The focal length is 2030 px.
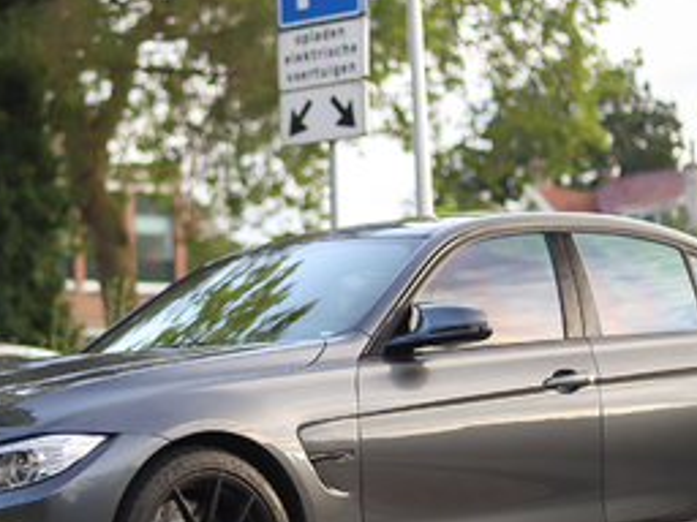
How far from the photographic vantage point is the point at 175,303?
27.4 feet

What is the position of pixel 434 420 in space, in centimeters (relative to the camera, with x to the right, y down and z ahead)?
(31, 58, 737)

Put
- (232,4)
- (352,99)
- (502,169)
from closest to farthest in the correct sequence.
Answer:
(352,99) → (232,4) → (502,169)

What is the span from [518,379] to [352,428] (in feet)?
2.80

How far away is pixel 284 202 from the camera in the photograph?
31.3 metres

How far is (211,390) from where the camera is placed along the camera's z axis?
22.4 feet

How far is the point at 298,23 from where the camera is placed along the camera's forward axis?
13056mm

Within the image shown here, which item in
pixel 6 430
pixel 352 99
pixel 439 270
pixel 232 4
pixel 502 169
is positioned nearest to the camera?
pixel 6 430

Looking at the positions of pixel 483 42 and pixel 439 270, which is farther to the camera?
pixel 483 42

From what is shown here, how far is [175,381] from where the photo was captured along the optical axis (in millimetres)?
6828

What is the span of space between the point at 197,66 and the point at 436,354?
70.0ft

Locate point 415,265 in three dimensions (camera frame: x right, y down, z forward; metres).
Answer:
(0.25, 0.02, 7.73)

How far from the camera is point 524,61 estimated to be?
96.2 ft

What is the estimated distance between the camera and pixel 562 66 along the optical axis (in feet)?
96.4

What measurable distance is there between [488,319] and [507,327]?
188 mm

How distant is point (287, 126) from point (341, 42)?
2.13 ft

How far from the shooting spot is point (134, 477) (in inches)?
258

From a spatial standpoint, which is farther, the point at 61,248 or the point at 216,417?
the point at 61,248

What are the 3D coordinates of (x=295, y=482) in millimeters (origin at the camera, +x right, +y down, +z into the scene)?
(-182, 760, 6935)

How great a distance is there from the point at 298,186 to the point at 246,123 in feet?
8.94

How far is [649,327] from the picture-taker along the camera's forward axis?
27.4 feet

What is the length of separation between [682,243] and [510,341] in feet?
4.23
